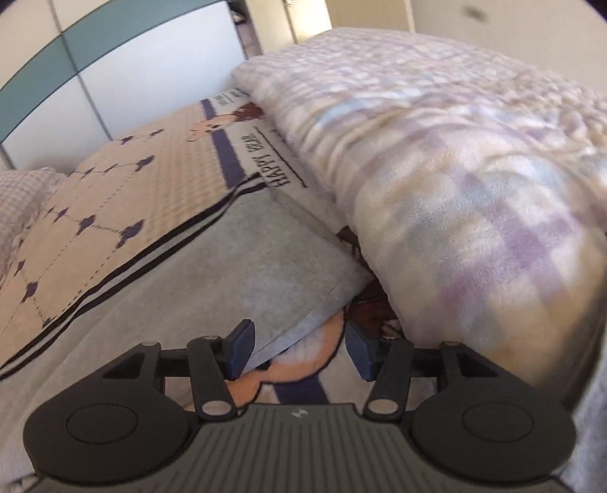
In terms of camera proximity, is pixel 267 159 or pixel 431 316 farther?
pixel 267 159

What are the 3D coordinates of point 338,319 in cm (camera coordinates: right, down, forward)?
(2.9, 4.5, 20.0)

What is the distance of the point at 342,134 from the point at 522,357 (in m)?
0.20

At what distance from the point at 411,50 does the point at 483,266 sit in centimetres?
64.5

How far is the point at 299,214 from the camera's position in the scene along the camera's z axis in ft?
0.96

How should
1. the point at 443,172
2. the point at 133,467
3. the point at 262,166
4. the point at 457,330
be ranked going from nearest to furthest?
the point at 133,467
the point at 457,330
the point at 443,172
the point at 262,166

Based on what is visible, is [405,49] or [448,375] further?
[405,49]

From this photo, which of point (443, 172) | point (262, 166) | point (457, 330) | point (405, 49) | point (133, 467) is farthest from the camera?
point (405, 49)

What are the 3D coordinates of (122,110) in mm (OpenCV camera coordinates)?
(-963, -799, 1162)

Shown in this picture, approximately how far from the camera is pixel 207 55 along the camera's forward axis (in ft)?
3.77

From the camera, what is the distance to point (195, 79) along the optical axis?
3.973ft

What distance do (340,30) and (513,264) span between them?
1151 mm

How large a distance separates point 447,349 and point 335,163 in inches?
6.28

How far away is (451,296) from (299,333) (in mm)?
126

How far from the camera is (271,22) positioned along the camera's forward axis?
2.29m

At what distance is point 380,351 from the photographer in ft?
0.30

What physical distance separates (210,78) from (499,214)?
5.182ft

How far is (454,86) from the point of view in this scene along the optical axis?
29.2 centimetres

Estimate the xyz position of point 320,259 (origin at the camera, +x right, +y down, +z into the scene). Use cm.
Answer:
(1.7, 0.2, 23.9)

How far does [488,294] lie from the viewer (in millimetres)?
85

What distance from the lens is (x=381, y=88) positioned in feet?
0.94

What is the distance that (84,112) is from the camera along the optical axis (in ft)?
3.49

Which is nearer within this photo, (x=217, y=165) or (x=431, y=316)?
(x=431, y=316)
